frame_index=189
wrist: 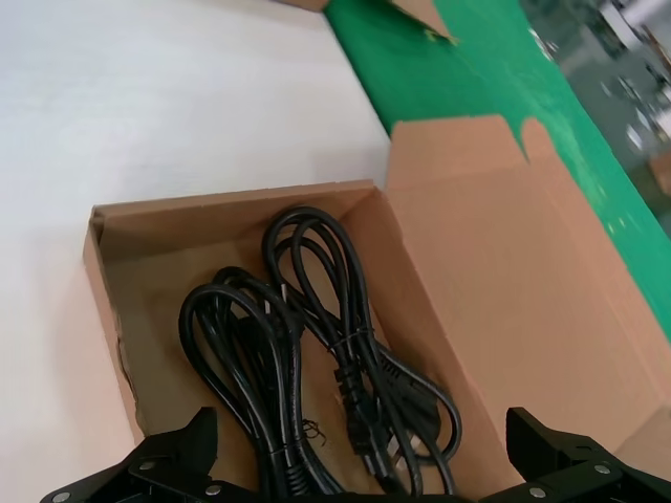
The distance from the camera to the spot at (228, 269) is 23.3 cm.
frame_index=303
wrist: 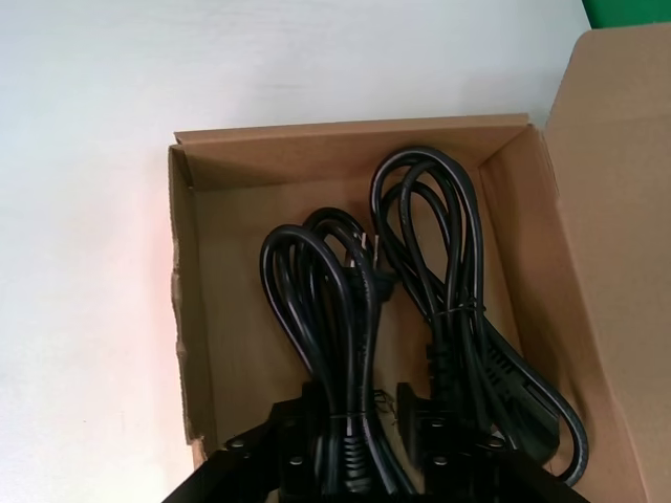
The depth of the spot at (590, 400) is 19.3 cm.
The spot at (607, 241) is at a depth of 19.7 cm.
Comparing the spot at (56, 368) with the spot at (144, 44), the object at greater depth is the spot at (144, 44).
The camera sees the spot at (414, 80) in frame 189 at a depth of 47.3 cm.
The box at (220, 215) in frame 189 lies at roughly 22.2 cm from the camera.
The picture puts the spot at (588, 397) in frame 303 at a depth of 19.3 cm.
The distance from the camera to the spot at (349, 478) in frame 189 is 23.4 cm.
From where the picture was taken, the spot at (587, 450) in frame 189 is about 11.2 cm away.
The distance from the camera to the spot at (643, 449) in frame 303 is 17.8 cm.
